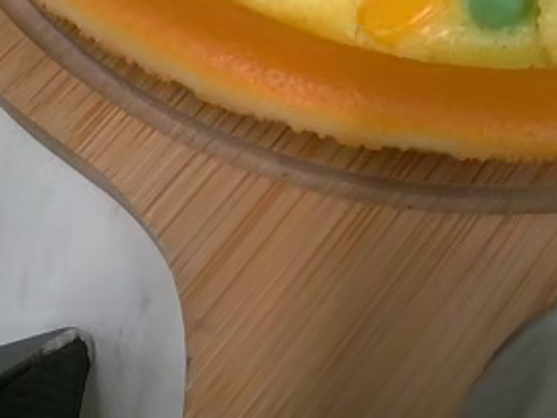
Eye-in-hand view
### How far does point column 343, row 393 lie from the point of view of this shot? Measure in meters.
0.094m

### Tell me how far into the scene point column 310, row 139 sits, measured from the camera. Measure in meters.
0.104m

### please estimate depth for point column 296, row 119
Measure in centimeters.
9.3cm

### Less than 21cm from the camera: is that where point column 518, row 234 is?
Yes

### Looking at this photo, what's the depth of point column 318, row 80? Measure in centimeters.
9.2cm

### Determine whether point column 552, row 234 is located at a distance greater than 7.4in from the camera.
No

